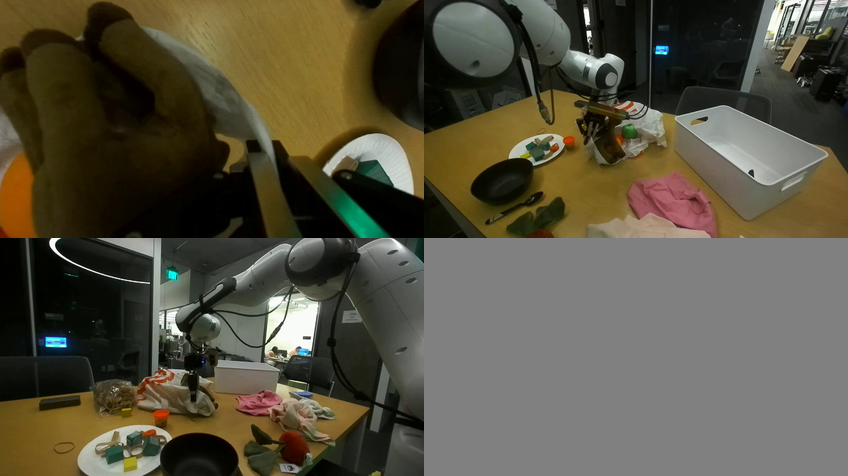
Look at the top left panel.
range to the moose toy located at (75,133)	0.103 metres
the spot at pixel (258,167) z distance from camera	0.122 metres
farther from viewpoint the spot at pixel (140,23) vs the spot at pixel (204,119)	the spot at pixel (140,23)
the moose toy located at (75,133) → the spot at pixel (258,167) length	0.078 metres
the spot at pixel (3,33) distance from lens	0.165 metres
viewer distance to the spot at pixel (157,121)	0.126 metres
